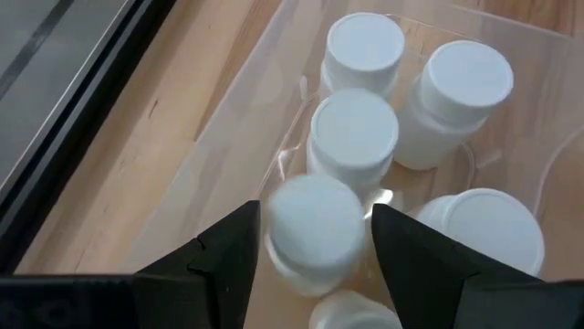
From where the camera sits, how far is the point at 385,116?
0.413 ft

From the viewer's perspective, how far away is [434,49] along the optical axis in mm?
228

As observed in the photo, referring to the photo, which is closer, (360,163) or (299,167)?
(360,163)

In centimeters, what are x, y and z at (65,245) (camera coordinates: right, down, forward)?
(-15.0, 5.1, 19.2)

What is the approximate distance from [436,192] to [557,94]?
11.8 cm

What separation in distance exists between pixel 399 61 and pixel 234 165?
122 mm

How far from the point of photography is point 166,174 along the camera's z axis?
0.675 ft

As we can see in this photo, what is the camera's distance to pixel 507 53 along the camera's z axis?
0.22m

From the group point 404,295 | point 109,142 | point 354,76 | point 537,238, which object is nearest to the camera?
point 404,295

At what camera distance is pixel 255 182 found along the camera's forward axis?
7.87 inches

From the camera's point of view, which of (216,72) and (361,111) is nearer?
(361,111)

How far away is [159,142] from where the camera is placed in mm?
215

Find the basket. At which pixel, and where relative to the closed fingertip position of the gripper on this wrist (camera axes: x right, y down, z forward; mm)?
(210, 145), offset (-70, -34, 101)

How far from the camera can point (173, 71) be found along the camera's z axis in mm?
235

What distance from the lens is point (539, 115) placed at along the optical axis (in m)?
0.20

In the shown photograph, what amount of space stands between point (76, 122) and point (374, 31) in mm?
210

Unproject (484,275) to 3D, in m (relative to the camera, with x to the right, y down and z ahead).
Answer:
(0.038, 0.021, 0.058)

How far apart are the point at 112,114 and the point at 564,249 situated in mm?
316

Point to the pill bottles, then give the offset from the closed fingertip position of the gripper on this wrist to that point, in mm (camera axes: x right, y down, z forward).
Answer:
(354,128), offset (15, -35, 15)
